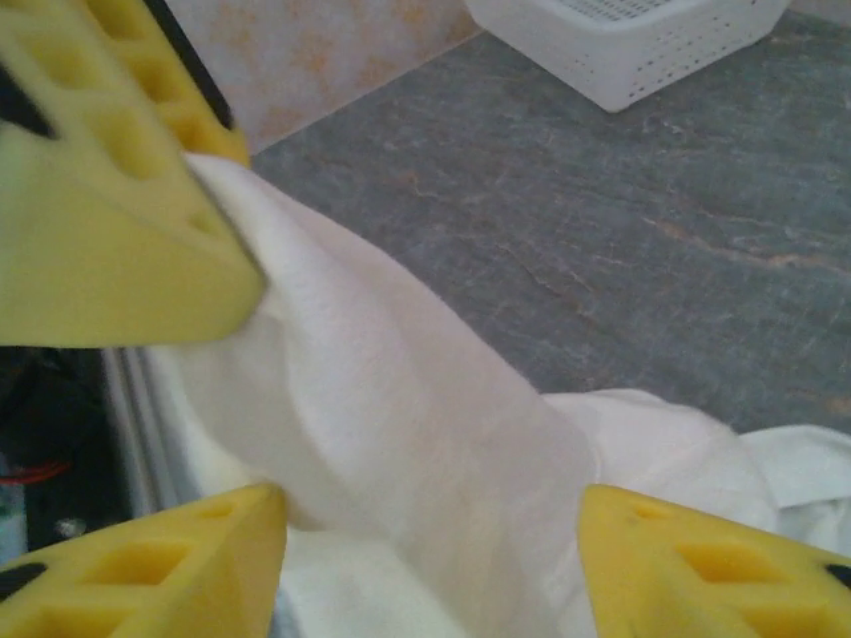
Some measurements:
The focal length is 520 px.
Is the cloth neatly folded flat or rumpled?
Rumpled
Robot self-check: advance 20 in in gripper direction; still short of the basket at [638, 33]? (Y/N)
N
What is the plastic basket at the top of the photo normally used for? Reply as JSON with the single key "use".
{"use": "holding or storing small items"}
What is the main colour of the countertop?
Dark grey
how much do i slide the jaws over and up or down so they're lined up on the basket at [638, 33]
right by 6.3 in and up by 3.7 in
